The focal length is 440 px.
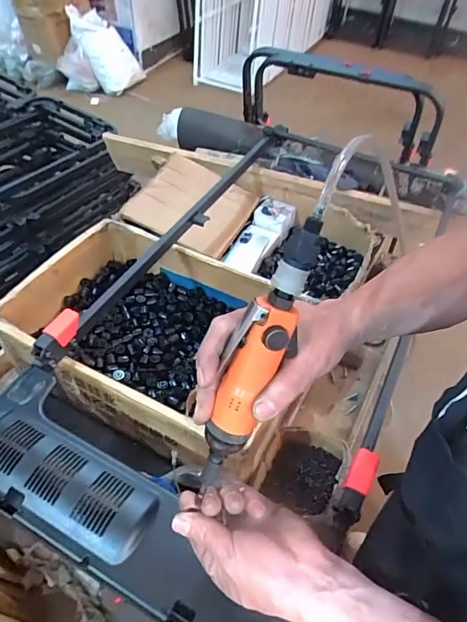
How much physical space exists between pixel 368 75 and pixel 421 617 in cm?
105.3

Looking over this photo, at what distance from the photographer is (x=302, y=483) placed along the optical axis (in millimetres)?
760

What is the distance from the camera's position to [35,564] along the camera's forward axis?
20.38 inches

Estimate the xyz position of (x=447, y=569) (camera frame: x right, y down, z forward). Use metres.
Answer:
(0.197, 0.237, 0.401)

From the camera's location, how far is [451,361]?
83.4cm

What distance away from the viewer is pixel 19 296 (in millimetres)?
805

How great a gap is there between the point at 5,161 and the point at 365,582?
2148 millimetres

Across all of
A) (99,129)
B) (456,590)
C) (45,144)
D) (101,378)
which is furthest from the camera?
(45,144)

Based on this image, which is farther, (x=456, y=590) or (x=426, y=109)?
(x=426, y=109)

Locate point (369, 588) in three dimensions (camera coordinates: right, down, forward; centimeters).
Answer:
(11.5, 23.6, 37.1)

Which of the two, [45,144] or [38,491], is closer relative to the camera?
[38,491]

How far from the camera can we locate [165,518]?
0.511 m

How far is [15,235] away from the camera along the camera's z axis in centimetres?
147.5

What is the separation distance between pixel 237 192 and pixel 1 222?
2.700 feet

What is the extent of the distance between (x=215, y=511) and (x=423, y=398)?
0.570m

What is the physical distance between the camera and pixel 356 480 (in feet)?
1.719

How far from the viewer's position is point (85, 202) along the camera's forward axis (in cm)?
166.3

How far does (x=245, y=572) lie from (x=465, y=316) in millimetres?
352

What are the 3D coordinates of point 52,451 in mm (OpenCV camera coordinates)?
(-226, 176, 546)

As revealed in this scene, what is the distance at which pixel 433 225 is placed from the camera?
3.498 ft

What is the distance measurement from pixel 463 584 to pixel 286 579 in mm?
160

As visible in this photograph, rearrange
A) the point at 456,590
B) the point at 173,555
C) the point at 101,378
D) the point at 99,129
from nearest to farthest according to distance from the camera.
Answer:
the point at 456,590 → the point at 173,555 → the point at 101,378 → the point at 99,129

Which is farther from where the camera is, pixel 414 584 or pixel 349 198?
pixel 349 198
